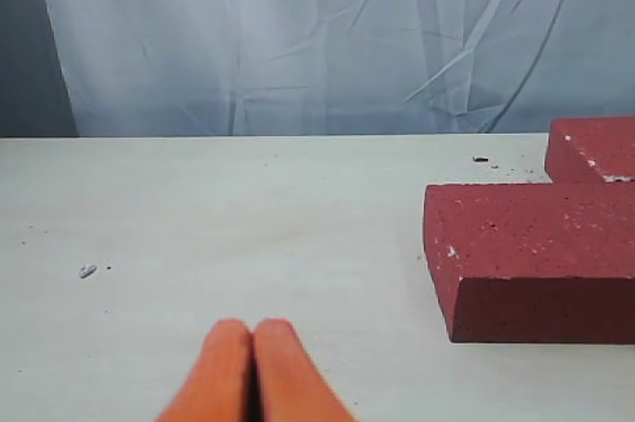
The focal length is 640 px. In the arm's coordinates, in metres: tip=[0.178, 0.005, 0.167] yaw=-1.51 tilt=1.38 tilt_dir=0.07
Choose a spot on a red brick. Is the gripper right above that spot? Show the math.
Red brick: at (555, 257)
Spot straight below the gripper: below the picture
Offset right in the picture ≈ 0.186 m
Offset up in the picture ≈ 0.235 m
Picture right, in the arm's axes = (cos(yaw), sin(yaw)) = (cos(-1.51), sin(-1.51)) = (0.061, -0.998)
Picture up, in the arm's axes = (-sin(yaw), cos(yaw)) = (0.998, 0.061)
Move = offset right × picture right + offset up × picture up = 0.186 × (0.061, -0.998) + 0.235 × (0.998, 0.061) = (0.246, -0.171) m
Goal = tip + move = (0.178, 0.005) + (0.246, -0.171) = (0.424, -0.166) m
Length of the move = √(0.246² + (-0.171)²) = 0.300 m
Lined up (within 0.02 m)? 0.300 ≥ 0.02, so no
